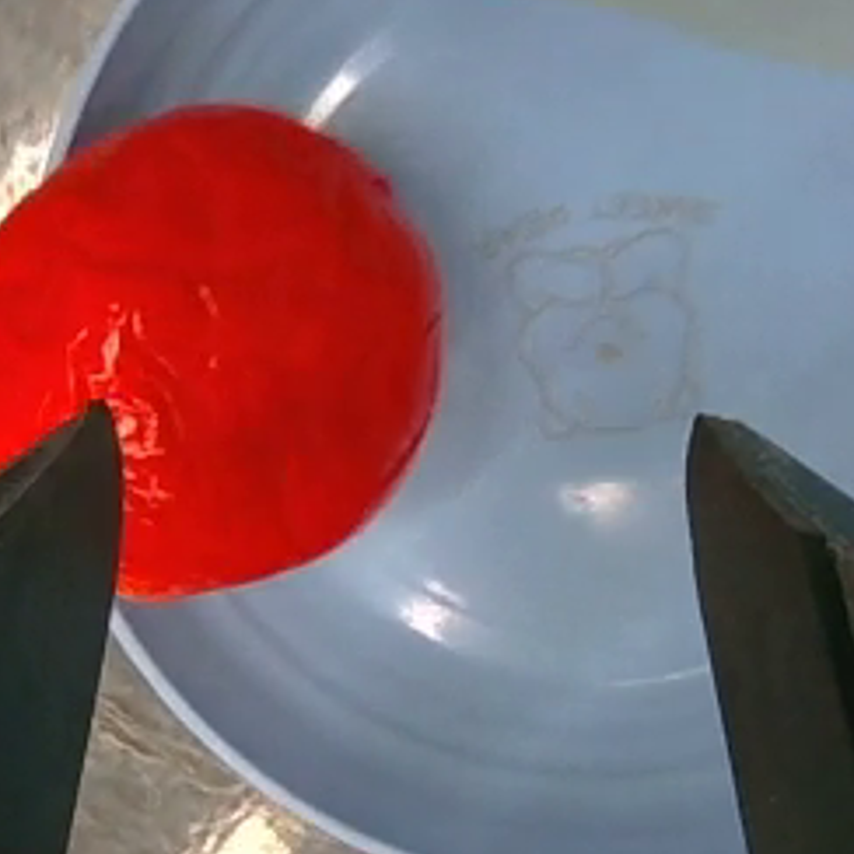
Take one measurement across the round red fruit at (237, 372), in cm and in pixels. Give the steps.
True span ≈ 7.1 cm
Endpoints: (26, 196), (387, 496)
Span in the image = √((387 - 26)² + (496 - 196)²) = 469 px
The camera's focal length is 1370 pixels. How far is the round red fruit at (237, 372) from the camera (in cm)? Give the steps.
Depth = focal length × true span / span in the image = 1370 × 7.1 / 469 = 20.7 cm
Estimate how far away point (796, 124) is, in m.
0.249
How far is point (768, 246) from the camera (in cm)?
25.2
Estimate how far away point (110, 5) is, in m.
0.261
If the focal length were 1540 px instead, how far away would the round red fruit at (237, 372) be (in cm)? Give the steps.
Depth = focal length × true span / span in the image = 1540 × 7.1 / 469 = 23.3 cm
